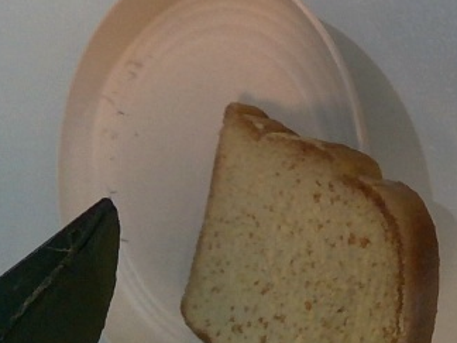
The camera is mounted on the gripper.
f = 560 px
need to line up on the bread at (311, 291), how much each way
(in centimeters) A rough figure will do. Return JSON. Positive means right and up.
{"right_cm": -1, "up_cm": -10}
please estimate depth for the cream plate at (208, 34)
(in centimeters) A rough figure will do. Return JSON.
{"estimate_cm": 31}
Is the bread at (311, 291) still farther away than 20 centimeters along the line the tool tip is pointing? Return JSON.
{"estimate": false}
Gripper pointing at the cream plate at (208, 34) with under 4.5 centimeters of offset from its axis? Return JSON.
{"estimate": false}
